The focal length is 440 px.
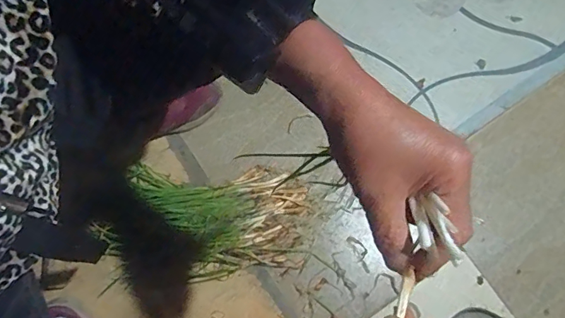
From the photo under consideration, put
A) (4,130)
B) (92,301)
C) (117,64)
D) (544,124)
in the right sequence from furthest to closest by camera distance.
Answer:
(544,124) > (92,301) > (117,64) > (4,130)

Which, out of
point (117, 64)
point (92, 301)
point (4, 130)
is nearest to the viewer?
point (4, 130)

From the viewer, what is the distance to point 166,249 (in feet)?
2.39

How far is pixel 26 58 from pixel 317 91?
0.602 feet

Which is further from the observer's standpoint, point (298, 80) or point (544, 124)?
point (544, 124)

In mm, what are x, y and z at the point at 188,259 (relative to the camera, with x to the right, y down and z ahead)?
(-157, 168, 728)

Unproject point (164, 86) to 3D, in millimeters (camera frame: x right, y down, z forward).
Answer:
(-129, -78, 473)

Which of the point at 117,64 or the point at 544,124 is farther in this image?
the point at 544,124

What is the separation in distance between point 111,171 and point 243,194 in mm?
232

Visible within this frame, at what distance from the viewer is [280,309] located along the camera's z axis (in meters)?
0.71

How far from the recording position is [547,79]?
0.88 metres

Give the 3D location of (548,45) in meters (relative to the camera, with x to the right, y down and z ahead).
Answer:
(0.514, -0.221, 0.895)

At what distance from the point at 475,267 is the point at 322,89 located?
612mm

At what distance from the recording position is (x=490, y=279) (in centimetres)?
76.6

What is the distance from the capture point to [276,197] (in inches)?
28.52

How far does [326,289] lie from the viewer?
0.74m

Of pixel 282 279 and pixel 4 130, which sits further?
pixel 282 279

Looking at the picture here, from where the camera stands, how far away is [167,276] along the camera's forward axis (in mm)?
723

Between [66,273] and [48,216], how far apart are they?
355 millimetres

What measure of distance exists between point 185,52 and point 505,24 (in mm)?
712

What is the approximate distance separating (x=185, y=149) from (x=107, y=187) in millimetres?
148

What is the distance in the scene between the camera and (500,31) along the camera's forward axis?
0.89 metres

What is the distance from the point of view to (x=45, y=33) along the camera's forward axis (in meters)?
0.27
